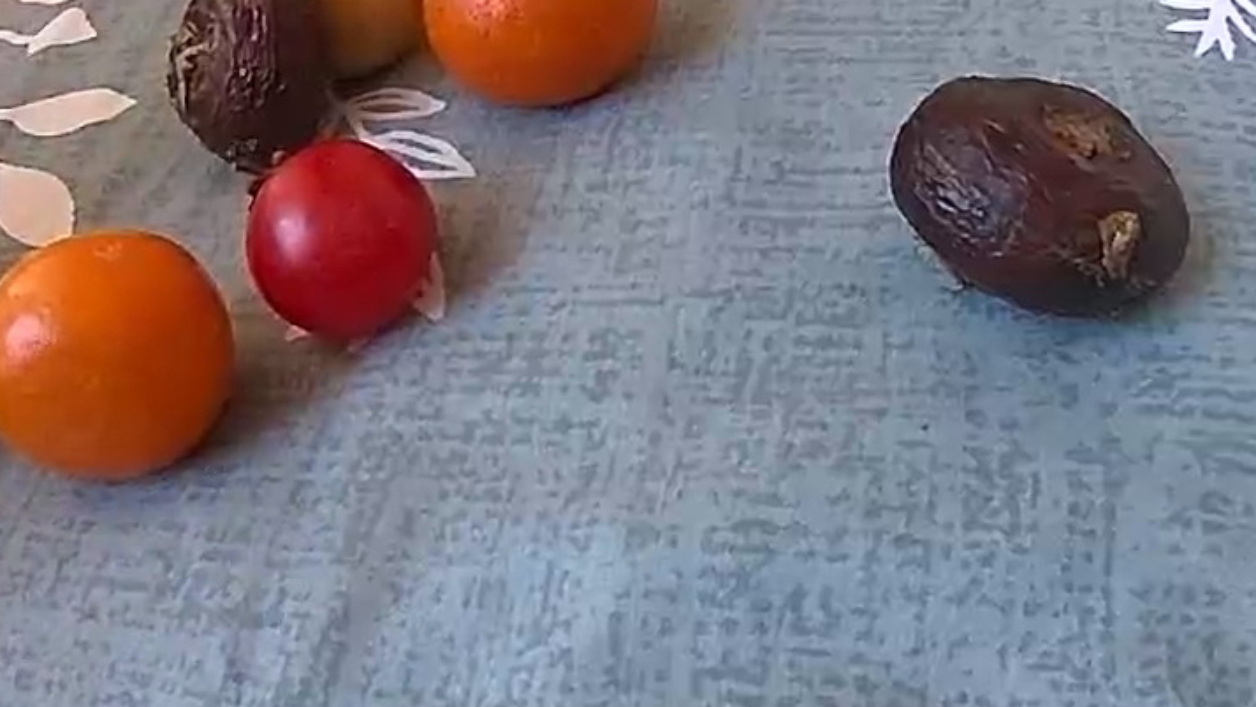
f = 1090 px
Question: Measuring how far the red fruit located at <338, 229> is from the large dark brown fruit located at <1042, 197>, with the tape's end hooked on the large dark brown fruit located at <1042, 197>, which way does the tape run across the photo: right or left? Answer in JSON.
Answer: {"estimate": "left"}

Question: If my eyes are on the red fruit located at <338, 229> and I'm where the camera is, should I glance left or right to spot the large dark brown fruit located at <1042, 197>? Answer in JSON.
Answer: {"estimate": "right"}

